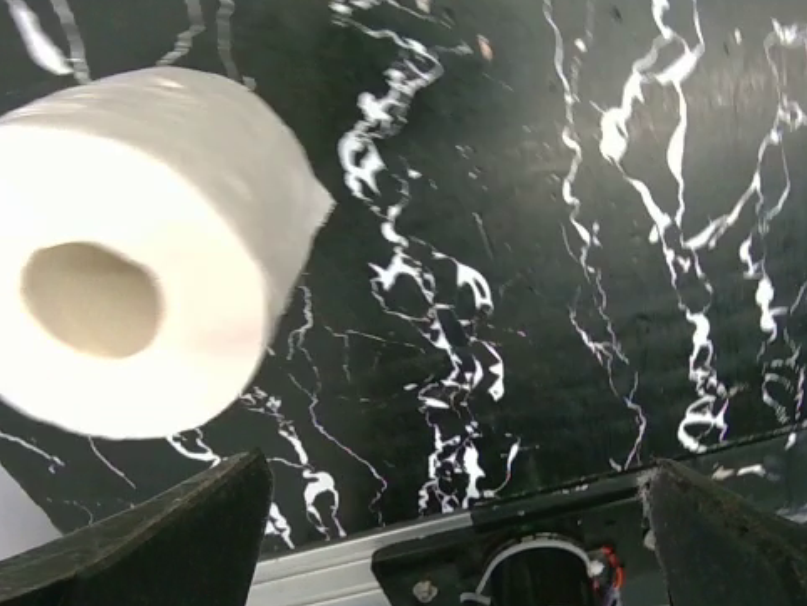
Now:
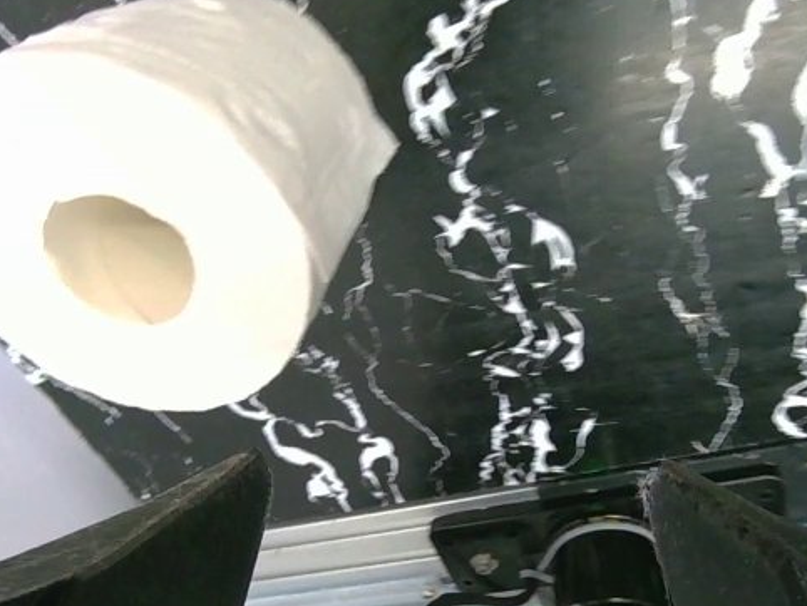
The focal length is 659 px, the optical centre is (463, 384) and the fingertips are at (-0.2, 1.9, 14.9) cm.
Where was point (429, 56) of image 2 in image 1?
[359, 125]
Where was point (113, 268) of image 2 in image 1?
[85, 310]
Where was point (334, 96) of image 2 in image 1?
[279, 159]
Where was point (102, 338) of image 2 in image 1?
[76, 371]
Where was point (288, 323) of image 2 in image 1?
[244, 355]
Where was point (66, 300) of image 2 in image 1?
[39, 338]
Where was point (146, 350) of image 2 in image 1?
[117, 380]
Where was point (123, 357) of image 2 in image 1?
[94, 387]
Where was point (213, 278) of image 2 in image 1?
[182, 313]
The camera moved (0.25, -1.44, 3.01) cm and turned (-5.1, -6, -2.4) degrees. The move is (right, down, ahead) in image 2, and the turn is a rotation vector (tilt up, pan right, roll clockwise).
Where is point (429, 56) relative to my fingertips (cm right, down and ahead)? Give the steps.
Same point in image 1: (359, 125)
Lens distortion: small
Corrected for the turn = (359, 125) rotated by (5.1, 6, 2.4) degrees = (439, 55)
Shift in x = 439 - 429 = 10 px
Pixels from centre = 439 - 463 = -24 px
Depth = (focal length * move right - pixels from centre * move ahead) / shift = (659 * 0.25 - (-24) * 3.01) / 10 = (164.75 - (-72.24)) / 10 = 236.99 / 10 = 23.7 cm
Right of the camera = (x - centre x) * depth / focal length = (429 - 463) * 23.7 / 659 = -1.2 cm
Down from the camera = (y - centre y) * depth / focal length = (56 - 384) * 23.7 / 659 = -11.8 cm
Offset = (right, down, depth) - fingertips = (-1.2, -11.8, 23.7) - (-0.2, 1.9, 14.9) = (-1.0, -13.7, 8.8) cm
Between the fingers? no
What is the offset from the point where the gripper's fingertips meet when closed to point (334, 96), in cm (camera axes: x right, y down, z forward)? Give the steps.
Same point in image 1: (279, 159)
Lens distortion: small
Corrected for the turn = (279, 159) rotated by (5.1, 6, 2.4) degrees = (357, 91)
Shift in x = 357 - 334 = 23 px
Pixels from centre = 357 - 463 = -106 px
Depth = (focal length * move right - pixels from centre * move ahead) / shift = (659 * 0.25 - (-106) * 3.01) / 23 = (164.75 - (-319.06)) / 23 = 483.81 / 23 = 21.0 cm
Right of the camera ~ -4.2 cm
Down from the camera ~ -9.3 cm
Offset = (right, down, depth) - fingertips = (-4.2, -9.3, 21.0) - (-0.2, 1.9, 14.9) = (-4.0, -11.2, 6.1) cm
Between the fingers? no
